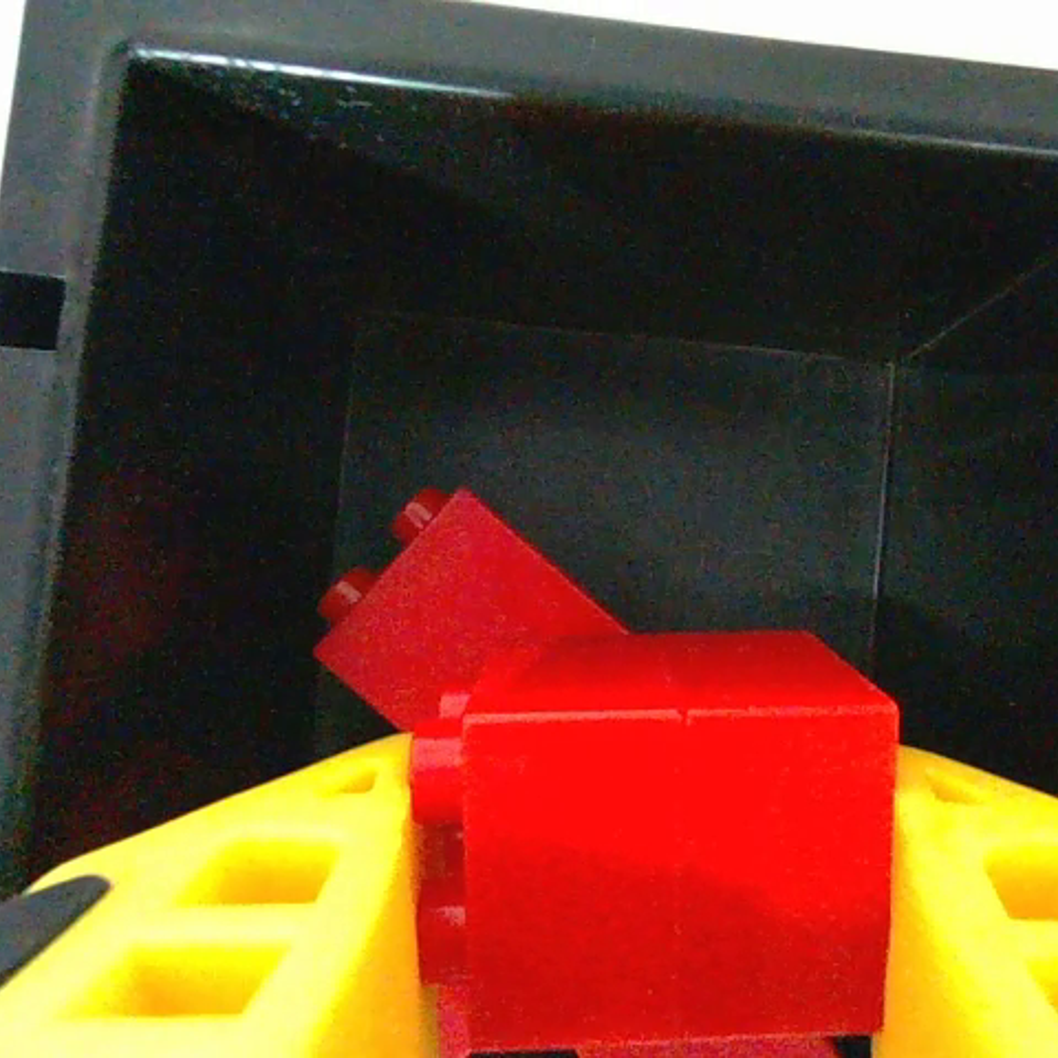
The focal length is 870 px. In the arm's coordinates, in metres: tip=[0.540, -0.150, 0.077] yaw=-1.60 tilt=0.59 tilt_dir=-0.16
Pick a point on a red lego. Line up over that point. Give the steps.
Red lego: at (671, 803)
Spot straight below the gripper: (653, 794)
Gap right in the picture ≈ 0.000 m
Gap up in the picture ≈ 0.005 m
Picture right, in the arm's axes = (cos(yaw), sin(yaw)) = (cos(-1.60), sin(-1.60)) = (-0.029, -1.000)
Picture up, in the arm's axes = (-sin(yaw), cos(yaw)) = (1.000, -0.029)
Move = gap right · picture right + gap up · picture up = 0.000 · (-0.029, -1.000) + 0.005 · (1.000, -0.029) = (0.005, 0.000) m
Goal = tip + move = (0.540, -0.150) + (0.005, 0.000) = (0.545, -0.150) m
Distance to move = √(0.005² + 0.000²) = 0.005 m
Lined up before moving (within 0.02 m)? 0.005 < 0.02, so yes
